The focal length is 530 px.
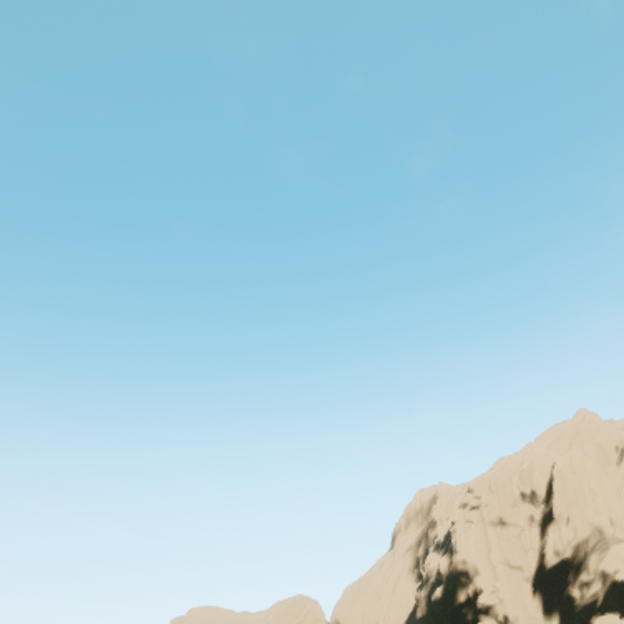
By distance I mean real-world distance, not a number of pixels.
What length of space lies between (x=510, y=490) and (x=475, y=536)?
568 cm

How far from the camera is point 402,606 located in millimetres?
59387

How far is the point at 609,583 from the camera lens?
155 feet

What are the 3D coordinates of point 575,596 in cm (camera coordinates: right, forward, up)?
(2596, 4648, -2825)

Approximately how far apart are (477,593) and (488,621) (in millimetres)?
2625

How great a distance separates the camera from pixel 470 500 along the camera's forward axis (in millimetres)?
50830

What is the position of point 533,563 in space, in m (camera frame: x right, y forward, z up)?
(21.38, 46.23, -24.47)

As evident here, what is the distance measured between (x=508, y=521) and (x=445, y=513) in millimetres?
13261

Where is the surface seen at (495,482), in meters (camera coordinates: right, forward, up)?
(18.36, 49.46, -17.34)

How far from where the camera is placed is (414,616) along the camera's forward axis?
52.7 m

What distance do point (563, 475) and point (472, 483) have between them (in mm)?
8879

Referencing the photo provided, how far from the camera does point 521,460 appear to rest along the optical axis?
5153 cm

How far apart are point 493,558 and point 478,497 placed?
6.14 meters

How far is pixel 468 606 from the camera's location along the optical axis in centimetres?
4614

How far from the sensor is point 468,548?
46829mm

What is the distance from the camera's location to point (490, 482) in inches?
1980

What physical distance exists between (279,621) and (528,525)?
1669 inches

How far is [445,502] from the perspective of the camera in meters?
62.0
